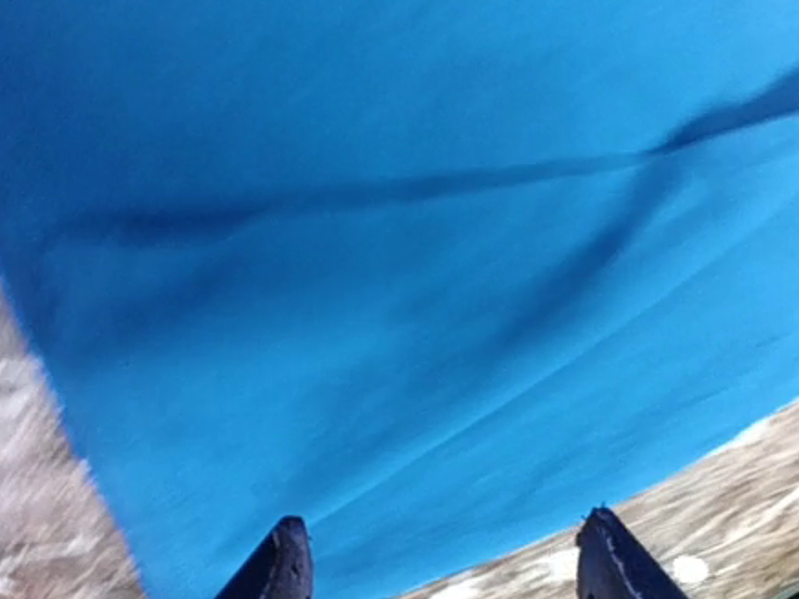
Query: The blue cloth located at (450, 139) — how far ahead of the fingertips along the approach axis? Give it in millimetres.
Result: 83 mm
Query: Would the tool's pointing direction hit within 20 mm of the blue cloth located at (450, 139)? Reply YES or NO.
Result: NO
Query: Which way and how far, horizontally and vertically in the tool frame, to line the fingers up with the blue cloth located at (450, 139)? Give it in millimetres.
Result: 2 mm right; 41 mm up
